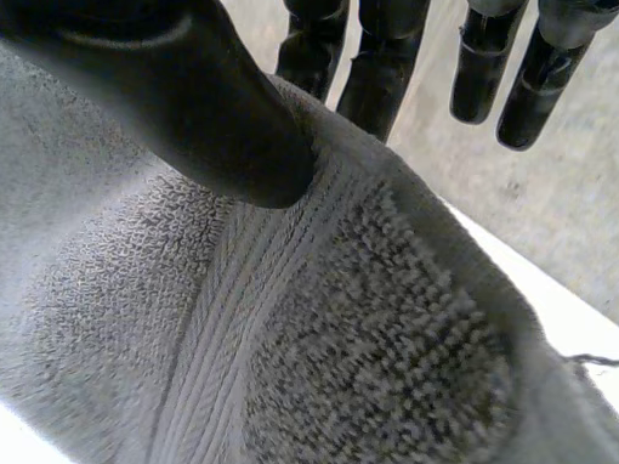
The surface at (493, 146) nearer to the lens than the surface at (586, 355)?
no

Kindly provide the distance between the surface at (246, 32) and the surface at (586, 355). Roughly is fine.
about 76cm

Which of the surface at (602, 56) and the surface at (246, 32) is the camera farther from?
the surface at (246, 32)

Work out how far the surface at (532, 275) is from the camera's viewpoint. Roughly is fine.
about 64cm

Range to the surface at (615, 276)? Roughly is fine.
about 61cm

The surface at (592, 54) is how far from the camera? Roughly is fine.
about 58cm

